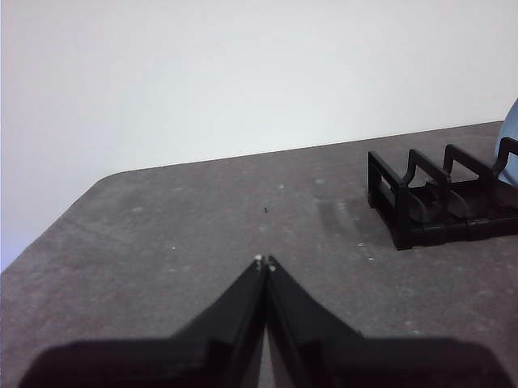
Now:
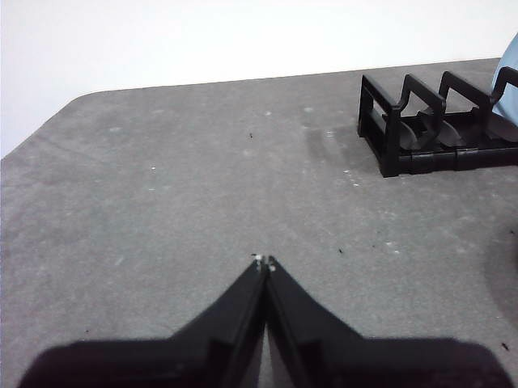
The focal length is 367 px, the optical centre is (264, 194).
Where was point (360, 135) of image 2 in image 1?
[371, 206]
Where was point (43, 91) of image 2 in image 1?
[71, 174]
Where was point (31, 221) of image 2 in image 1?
[58, 307]
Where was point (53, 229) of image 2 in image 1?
[78, 316]
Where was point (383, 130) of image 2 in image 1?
[392, 204]
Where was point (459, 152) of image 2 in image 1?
[470, 223]
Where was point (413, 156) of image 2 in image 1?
[424, 228]
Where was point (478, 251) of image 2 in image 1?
[499, 329]
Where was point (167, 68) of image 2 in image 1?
[186, 147]
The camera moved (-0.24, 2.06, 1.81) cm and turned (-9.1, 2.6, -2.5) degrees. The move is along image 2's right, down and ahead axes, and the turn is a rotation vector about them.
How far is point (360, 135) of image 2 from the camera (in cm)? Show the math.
Same point in image 1: (371, 206)
Lens distortion: small
Corrected for the turn = (371, 206) rotated by (9.1, -2.6, 2.5) degrees = (354, 152)
Disparity in y = 152 − 135 = 17 px
Pixels from centre = 152 − 194 = -42 px
Depth = (focal length × move down − pixels from centre × move ahead) / disparity = (367 × 2.06 − (-42) × 1.81) / 17 = (756.02 − (-76.02)) / 17 = 832.04 / 17 = 48.9 cm
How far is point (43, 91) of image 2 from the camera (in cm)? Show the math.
Same point in image 1: (71, 174)
Lens distortion: small
Corrected for the turn = (71, 174) rotated by (9.1, -2.6, 2.5) degrees = (47, 104)
Disparity in y = 104 − 91 = 13 px
Pixels from centre = 104 − 194 = -90 px
Depth = (focal length × move down − pixels from centre × move ahead) / disparity = (367 × 2.06 − (-90) × 1.81) / 13 = (756.02 − (-162.9)) / 13 = 918.92 / 13 = 70.7 cm
